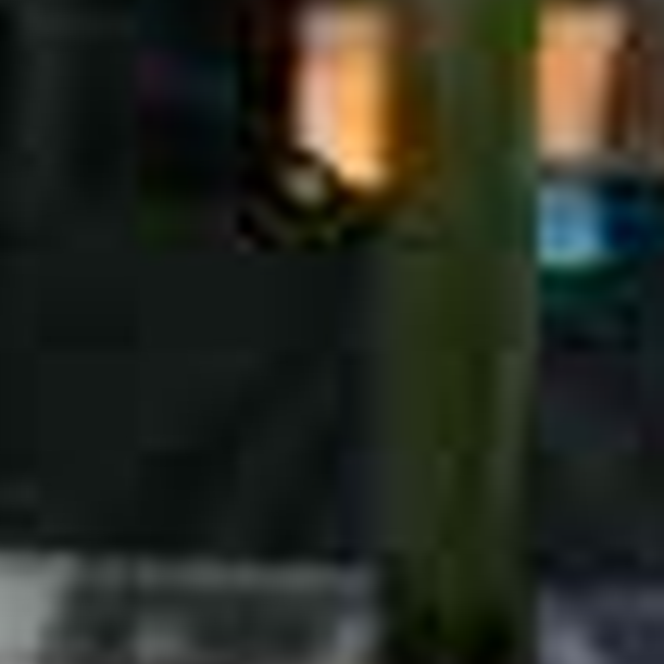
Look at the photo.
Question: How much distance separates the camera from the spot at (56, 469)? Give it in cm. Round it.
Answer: 108 cm.

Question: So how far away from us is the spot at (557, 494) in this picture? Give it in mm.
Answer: 1062 mm.

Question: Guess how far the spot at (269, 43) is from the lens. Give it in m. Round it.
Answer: 2.06 m.

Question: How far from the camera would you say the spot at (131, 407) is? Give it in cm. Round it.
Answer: 109 cm.

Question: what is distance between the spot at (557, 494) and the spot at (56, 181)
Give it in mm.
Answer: 844 mm.

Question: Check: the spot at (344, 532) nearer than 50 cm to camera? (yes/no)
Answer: No.

